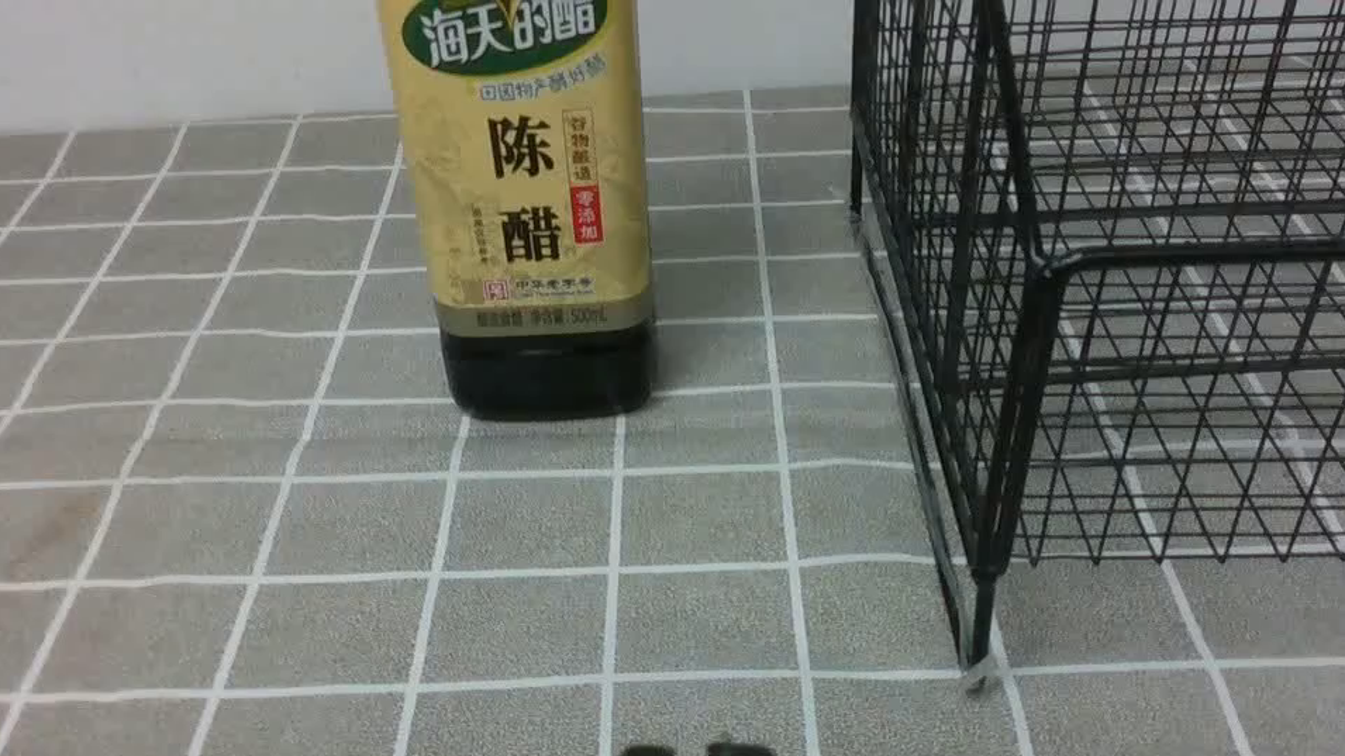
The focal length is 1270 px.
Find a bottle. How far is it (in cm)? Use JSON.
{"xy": [510, 68], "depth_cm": 30.2}
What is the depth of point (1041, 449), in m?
0.367
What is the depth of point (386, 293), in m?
0.453
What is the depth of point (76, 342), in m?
0.436
